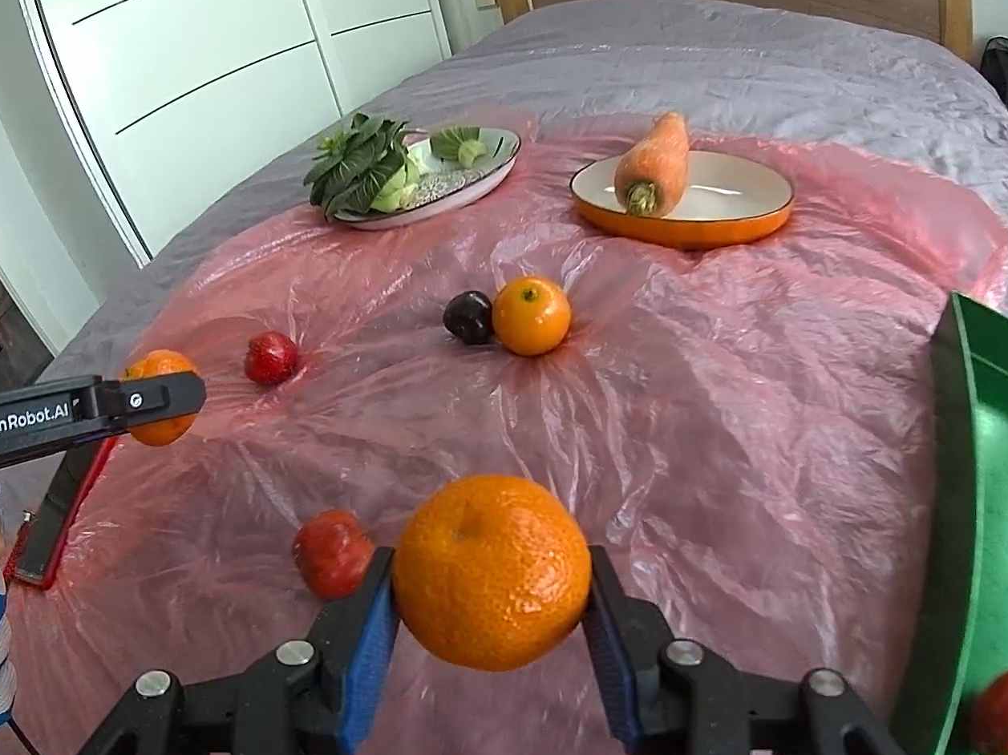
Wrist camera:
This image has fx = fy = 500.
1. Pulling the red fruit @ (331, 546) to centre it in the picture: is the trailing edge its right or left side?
left
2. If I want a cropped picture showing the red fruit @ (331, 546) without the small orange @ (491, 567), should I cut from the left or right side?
right
